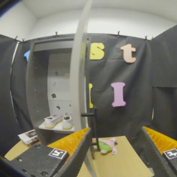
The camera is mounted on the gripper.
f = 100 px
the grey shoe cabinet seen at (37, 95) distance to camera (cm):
68.5
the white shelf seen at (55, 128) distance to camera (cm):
58.8
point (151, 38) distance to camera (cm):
100.4
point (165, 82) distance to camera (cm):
77.8
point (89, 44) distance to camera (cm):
53.6
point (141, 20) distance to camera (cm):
102.0
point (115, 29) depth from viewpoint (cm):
107.1
